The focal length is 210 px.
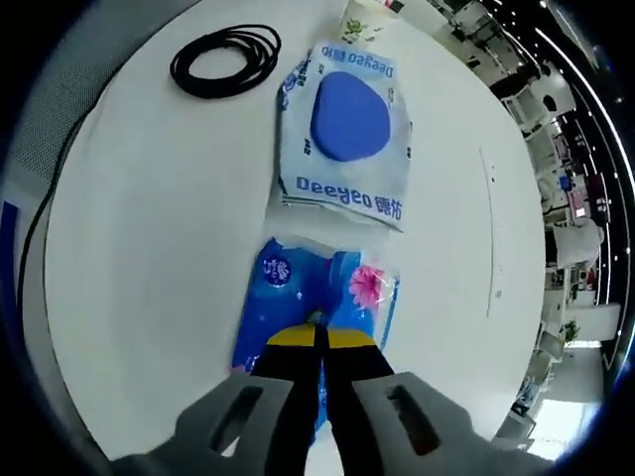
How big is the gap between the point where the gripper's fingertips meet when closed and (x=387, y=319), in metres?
0.061

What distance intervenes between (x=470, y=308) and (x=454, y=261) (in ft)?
0.254

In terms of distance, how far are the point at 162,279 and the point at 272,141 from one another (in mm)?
133

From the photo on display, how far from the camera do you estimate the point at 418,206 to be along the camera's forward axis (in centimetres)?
19.3

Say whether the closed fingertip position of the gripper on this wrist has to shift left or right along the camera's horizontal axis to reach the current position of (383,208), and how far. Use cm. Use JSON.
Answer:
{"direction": "right", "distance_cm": 3.6}

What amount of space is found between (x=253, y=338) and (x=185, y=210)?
3.90 inches

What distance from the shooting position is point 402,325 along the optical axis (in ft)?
0.553

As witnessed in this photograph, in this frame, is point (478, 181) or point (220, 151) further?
point (478, 181)

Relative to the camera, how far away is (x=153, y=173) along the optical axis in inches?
4.58

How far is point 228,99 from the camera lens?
144mm

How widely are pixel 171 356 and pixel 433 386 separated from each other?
27.0 centimetres

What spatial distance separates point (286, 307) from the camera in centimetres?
12.5

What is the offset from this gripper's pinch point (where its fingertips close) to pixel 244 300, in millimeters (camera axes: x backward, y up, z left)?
(-3, 10, 64)

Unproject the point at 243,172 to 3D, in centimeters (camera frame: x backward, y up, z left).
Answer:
(-14.2, 4.5, 5.7)

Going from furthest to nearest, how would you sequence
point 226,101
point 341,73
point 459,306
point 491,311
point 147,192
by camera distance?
point 491,311, point 459,306, point 341,73, point 226,101, point 147,192

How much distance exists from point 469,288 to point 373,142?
21.0cm

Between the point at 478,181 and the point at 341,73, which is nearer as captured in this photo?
the point at 341,73

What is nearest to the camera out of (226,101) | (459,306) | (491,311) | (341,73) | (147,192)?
(147,192)

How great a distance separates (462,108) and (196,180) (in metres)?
0.452

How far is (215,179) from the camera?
0.134 meters

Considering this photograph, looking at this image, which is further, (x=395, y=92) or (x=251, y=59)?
(x=395, y=92)

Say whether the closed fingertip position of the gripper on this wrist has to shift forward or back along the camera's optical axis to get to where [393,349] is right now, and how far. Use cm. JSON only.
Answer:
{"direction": "forward", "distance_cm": 3.5}

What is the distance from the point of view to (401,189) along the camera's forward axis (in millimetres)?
171

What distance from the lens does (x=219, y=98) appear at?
0.462 feet

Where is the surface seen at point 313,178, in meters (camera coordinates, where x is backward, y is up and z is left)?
(-0.147, 0.039, 0.006)

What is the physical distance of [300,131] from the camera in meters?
0.154

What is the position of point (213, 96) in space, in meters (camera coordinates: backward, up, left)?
(-0.136, 0.120, 0.094)
